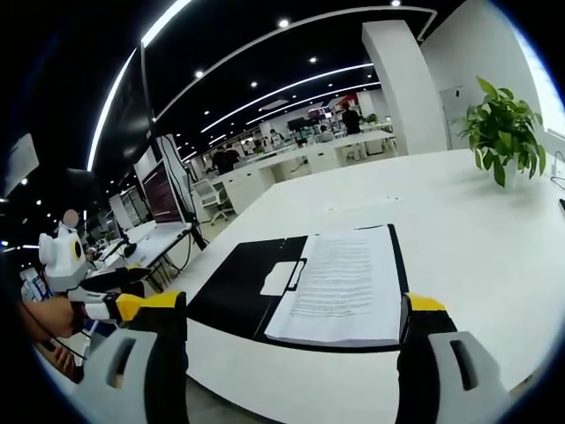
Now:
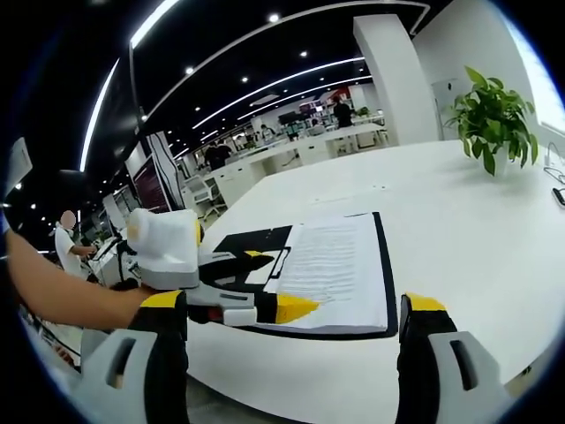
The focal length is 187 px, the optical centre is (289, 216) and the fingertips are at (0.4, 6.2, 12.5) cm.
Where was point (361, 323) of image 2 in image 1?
[380, 337]
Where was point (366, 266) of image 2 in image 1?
[384, 279]
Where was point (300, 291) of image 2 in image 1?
[319, 305]
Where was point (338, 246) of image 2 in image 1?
[355, 259]
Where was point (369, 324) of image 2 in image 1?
[388, 338]
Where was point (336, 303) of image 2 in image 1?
[356, 317]
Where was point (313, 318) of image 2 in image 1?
[333, 332]
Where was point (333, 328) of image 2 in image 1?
[353, 341]
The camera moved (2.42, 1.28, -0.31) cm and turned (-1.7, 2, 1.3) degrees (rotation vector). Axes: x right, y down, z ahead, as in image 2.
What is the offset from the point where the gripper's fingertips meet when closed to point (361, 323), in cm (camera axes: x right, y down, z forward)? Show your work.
Match in image 1: (380, 337)
Lens distortion: too large to triangulate
Estimated depth ≈ 20.1 cm
Right of the camera ≈ 9.3 cm
Down from the camera ≈ 13.8 cm
From the fingertips = (right, down, depth) − fingertips = (9.3, 13.8, 20.1) − (0.4, 6.2, 12.5) = (8.9, 7.6, 7.6) cm
Would closing now pinch that exact spot? no
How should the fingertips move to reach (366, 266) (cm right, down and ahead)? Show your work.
Match in image 1: (384, 279)
Lens distortion: too large to triangulate
Estimated depth ≈ 29.2 cm
Right of the camera ≈ 13.1 cm
Down from the camera ≈ 8.4 cm
From the fingertips = (right, down, depth) − fingertips = (13.1, 8.4, 29.2) − (0.4, 6.2, 12.5) = (12.7, 2.2, 16.7) cm
Would closing now pinch that exact spot? no
